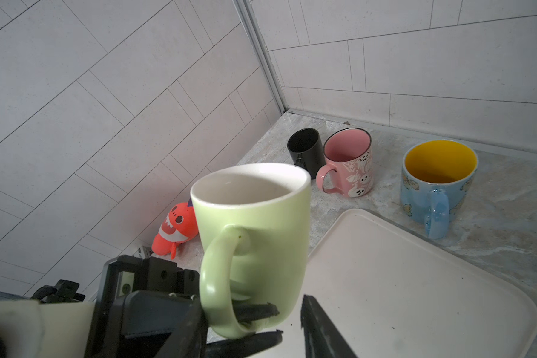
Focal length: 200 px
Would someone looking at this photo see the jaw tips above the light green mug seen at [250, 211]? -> No.
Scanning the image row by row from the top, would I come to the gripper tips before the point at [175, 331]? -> Yes.
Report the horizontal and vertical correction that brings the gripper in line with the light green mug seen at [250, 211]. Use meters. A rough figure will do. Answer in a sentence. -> 0.00 metres to the left and 0.04 metres up should do it.
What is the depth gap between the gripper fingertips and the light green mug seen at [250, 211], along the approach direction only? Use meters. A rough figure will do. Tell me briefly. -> 0.02 metres ahead.
